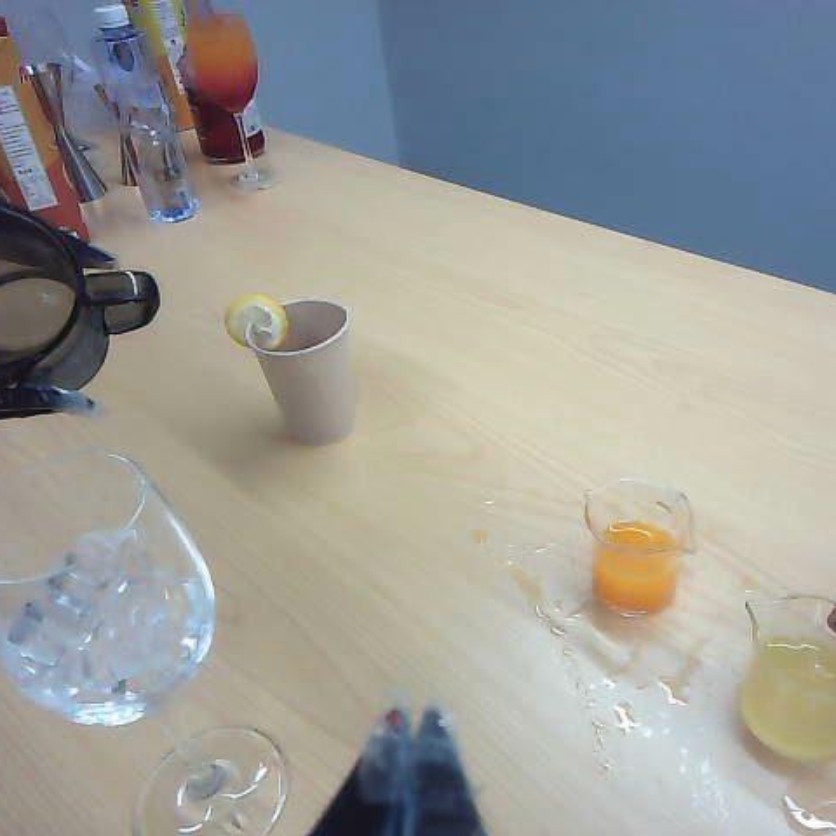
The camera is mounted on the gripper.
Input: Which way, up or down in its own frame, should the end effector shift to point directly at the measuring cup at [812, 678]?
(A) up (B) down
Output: (B) down
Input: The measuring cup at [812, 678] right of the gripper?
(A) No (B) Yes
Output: (B) Yes
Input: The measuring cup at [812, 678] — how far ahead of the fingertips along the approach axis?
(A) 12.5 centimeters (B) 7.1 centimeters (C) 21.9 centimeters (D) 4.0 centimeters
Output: (C) 21.9 centimeters
